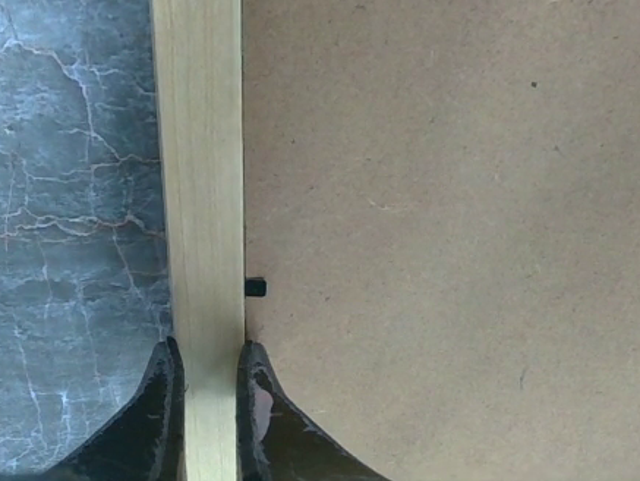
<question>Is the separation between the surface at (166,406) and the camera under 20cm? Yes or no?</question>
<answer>Yes.</answer>
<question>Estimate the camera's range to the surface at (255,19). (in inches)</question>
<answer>5in.</answer>
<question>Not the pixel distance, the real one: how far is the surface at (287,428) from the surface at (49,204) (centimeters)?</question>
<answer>7cm.</answer>
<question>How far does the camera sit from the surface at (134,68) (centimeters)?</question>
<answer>12cm.</answer>
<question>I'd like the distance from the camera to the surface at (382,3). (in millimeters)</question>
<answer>132mm.</answer>
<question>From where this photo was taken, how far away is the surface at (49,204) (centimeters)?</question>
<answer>13cm.</answer>
